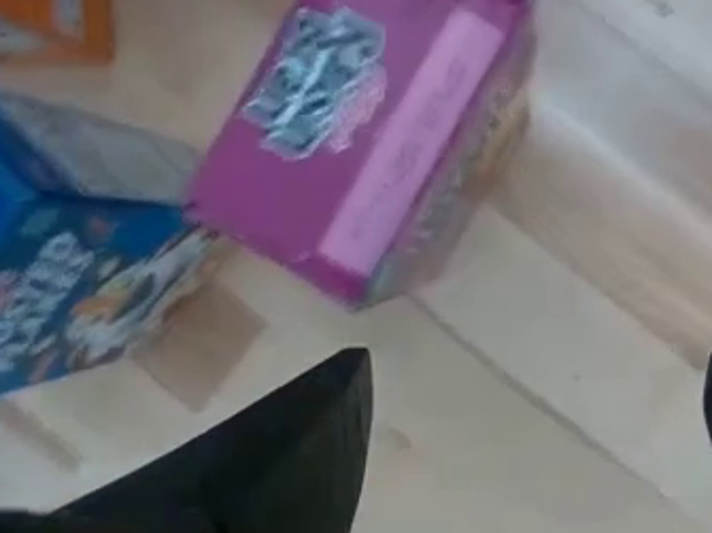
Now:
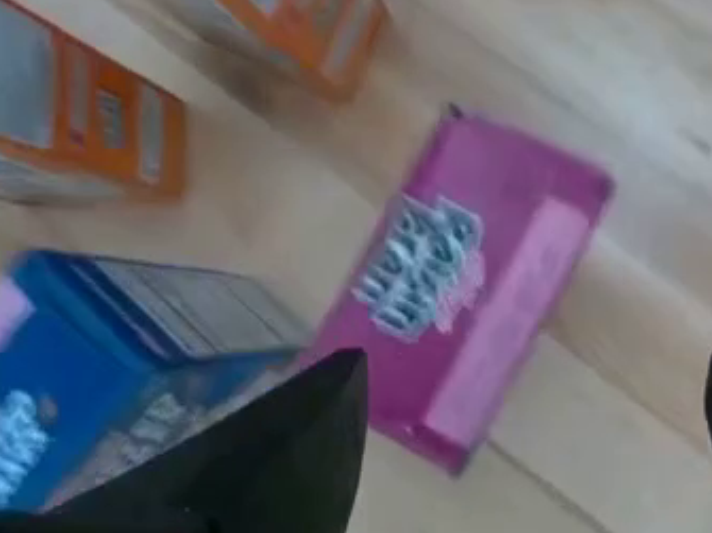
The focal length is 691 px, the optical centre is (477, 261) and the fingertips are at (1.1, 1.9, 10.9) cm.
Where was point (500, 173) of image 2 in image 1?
out of view
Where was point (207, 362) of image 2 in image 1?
[104, 201]
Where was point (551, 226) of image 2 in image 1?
[459, 39]
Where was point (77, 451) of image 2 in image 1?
out of view
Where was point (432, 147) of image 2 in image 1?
out of view
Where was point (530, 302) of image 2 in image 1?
[436, 122]
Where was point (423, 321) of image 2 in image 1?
[316, 138]
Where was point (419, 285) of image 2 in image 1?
[314, 101]
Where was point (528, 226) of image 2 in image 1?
[434, 40]
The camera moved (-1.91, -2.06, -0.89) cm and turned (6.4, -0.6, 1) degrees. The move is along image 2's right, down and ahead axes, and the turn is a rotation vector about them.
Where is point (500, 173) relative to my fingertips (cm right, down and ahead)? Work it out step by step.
In image 1: out of view, so can't triangulate
Depth by eye ≈ 15.1 cm
Right of the camera = (x - centre x) · depth / focal length = (500 - 477) · 15.1 / 691 = 0.5 cm
Down from the camera = (y - centre y) · depth / focal length = (173 - 261) · 15.1 / 691 = -1.9 cm
Offset = (right, down, depth) - fingertips = (0.5, -1.9, 15.1) - (1.1, 1.9, 10.9) = (-0.6, -3.8, 4.2) cm
Between the fingers? no
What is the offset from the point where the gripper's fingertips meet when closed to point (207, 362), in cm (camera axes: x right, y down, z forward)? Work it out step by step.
In image 1: (104, 201)
Lens distortion: small
Without the rotation = (104, 201) rotated by (-6.4, 0.6, -1) degrees = (114, 285)
Disparity in x = 114 - 207 = -93 px
Pixels from centre = 114 - 477 = -363 px
Depth = (focal length · move right - pixels from centre · move ahead) / disparity = (691 · (-1.91) - (-363) · (-0.89)) / (-93) = (-1319.81 - 323.07) / (-93) = -1642.88 / (-93) = 17.7 cm
Right of the camera = (x - centre x) · depth / focal length = (207 - 477) · 17.7 / 691 = -6.9 cm
Down from the camera = (y - centre y) · depth / focal length = (362 - 261) · 17.7 / 691 = 2.6 cm
Offset = (right, down, depth) - fingertips = (-6.9, 2.6, 17.7) - (1.1, 1.9, 10.9) = (-8.0, 0.7, 6.8) cm
Between the fingers? no
